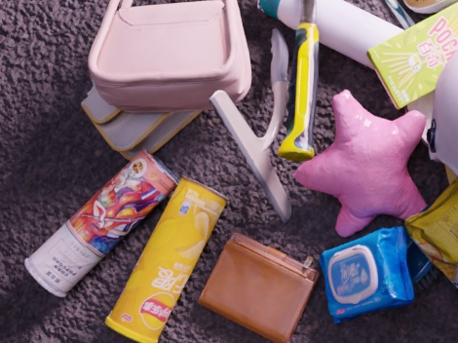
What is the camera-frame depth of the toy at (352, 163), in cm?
113.4
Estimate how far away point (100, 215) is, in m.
1.143
